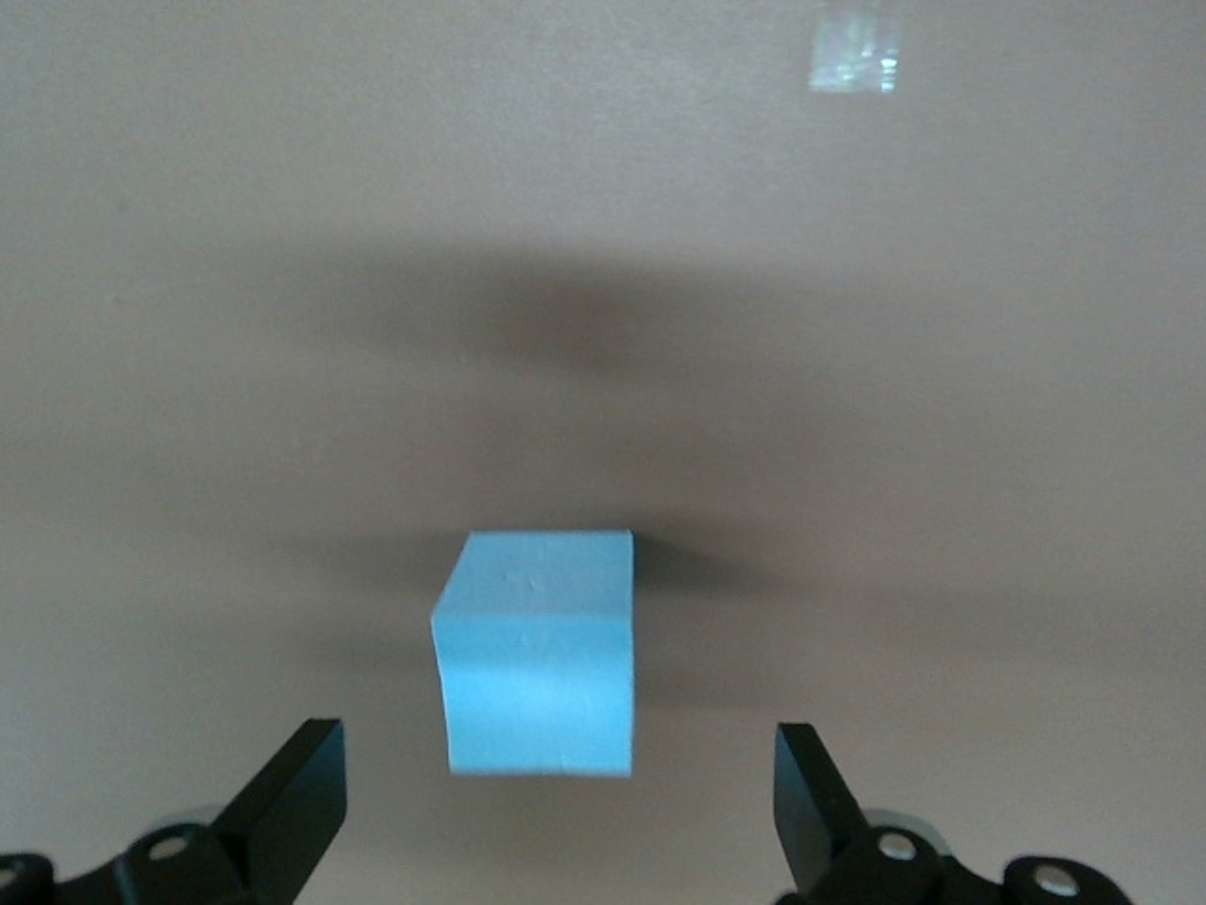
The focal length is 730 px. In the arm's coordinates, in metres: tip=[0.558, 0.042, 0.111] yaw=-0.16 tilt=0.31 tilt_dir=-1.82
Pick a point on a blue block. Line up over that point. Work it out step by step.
Blue block: pixel (534, 611)
Going straight down, the gripper lands at: (589, 507)
Offset right in the image ≈ -0.015 m
Offset up in the image ≈ -0.012 m
Image right, in the arm's axes = (cos(yaw), sin(yaw)) = (cos(-0.16), sin(-0.16)) = (0.987, -0.159)
Image up, in the arm's axes = (-sin(yaw), cos(yaw)) = (0.159, 0.987)
Move = offset right × image right + offset up × image up = -0.015 × (0.987, -0.159) + (-0.012) × (0.159, 0.987) = (-0.017, -0.009) m
New position = tip + move = (0.558, 0.042) + (-0.017, -0.009) = (0.541, 0.033) m
Distance to move = √((-0.017)² + (-0.009)²) = 0.019 m
Lined up before the move (within 0.02 m)? 0.019 < 0.02, so yes
